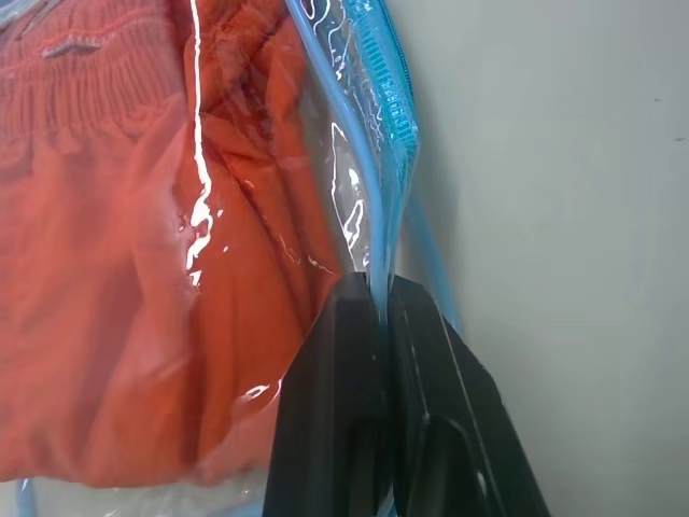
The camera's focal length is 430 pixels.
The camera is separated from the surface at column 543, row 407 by 103 millimeters.
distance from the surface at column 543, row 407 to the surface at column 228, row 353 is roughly 79 millimeters
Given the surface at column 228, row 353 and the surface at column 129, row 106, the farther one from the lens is the surface at column 129, row 106.
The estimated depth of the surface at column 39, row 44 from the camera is 152 millimeters.
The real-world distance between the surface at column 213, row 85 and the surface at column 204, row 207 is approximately 38 millimeters.
